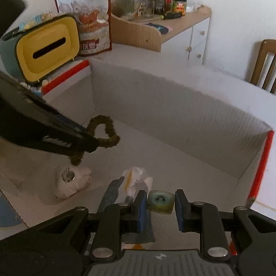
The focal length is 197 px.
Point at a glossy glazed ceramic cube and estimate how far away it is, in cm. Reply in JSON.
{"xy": [161, 202], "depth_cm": 12.6}
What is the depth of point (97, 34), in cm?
45.1
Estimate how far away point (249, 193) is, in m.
0.151
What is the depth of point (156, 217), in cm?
23.5
